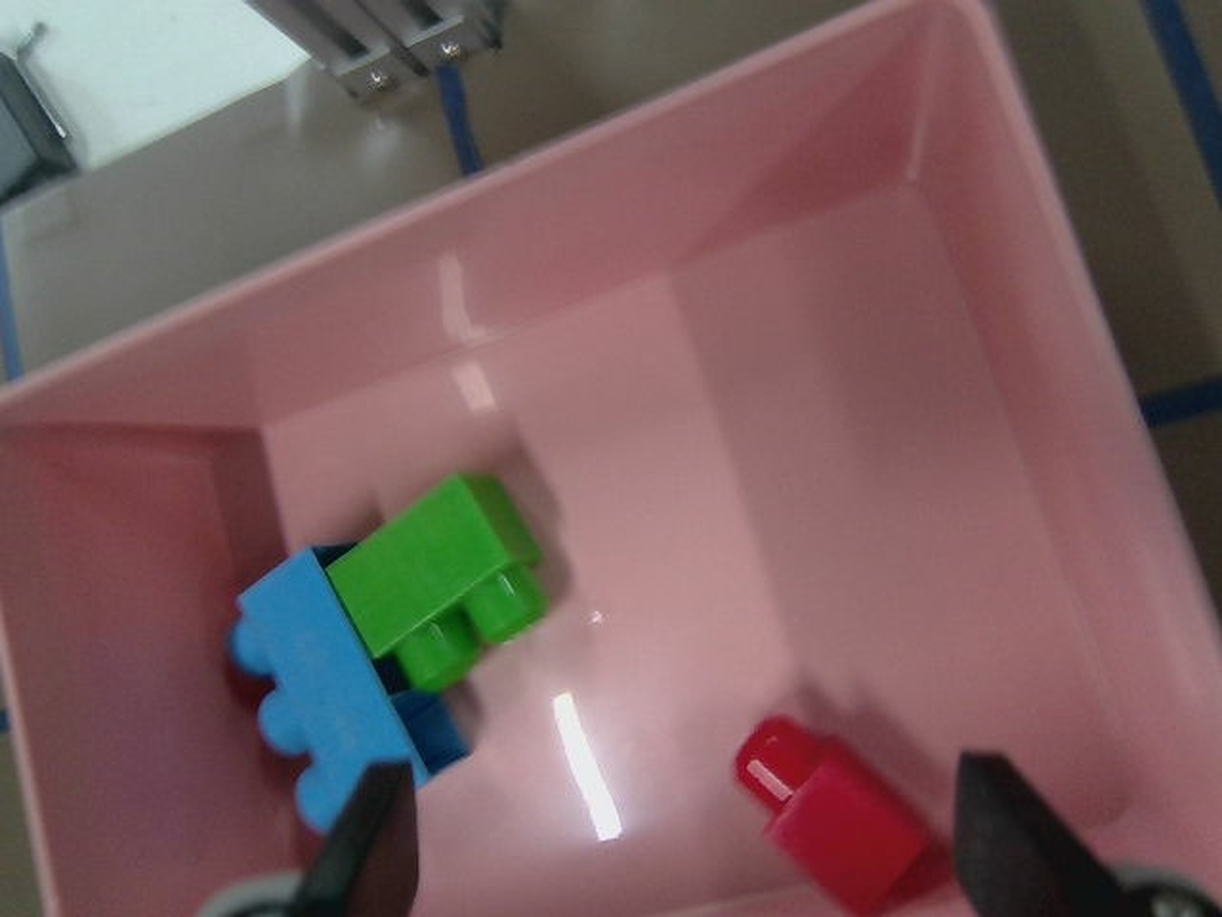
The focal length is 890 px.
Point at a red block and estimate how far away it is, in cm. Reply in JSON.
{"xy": [842, 822], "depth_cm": 27.4}
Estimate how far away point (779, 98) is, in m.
0.24
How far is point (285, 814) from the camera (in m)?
0.36
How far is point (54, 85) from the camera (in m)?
0.41
